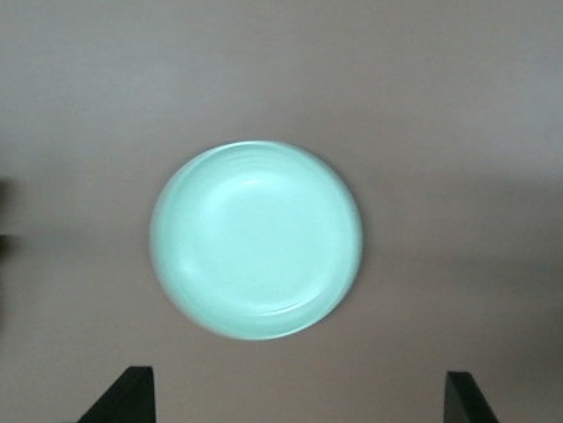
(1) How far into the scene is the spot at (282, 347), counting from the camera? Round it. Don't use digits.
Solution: Fifty-three centimetres
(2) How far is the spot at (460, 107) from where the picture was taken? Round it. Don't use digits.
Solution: Forty-seven centimetres
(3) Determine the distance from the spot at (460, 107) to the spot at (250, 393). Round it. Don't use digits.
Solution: Thirty-seven centimetres
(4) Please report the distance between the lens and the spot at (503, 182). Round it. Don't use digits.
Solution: Forty-eight centimetres
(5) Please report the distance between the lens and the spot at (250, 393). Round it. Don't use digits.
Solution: Fifty-four centimetres
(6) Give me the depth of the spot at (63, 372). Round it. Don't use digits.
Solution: Fifty-six centimetres
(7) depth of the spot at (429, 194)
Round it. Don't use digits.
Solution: Forty-nine centimetres
